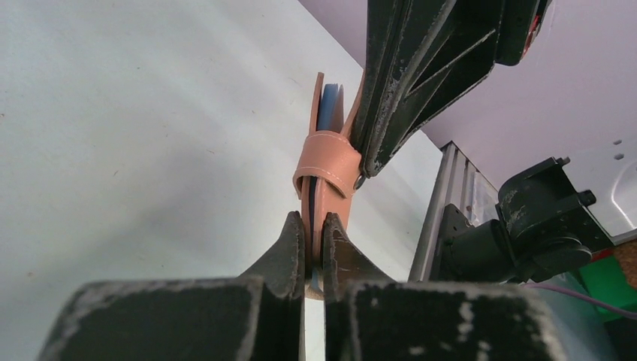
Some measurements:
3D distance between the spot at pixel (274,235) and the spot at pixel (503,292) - 224 mm
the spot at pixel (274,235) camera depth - 247 mm
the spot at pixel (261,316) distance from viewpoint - 36 mm
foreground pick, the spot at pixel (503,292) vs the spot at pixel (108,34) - the spot at pixel (503,292)
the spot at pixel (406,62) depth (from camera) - 121 mm
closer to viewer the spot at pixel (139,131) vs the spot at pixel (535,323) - the spot at pixel (535,323)
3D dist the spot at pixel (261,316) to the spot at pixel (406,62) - 111 mm
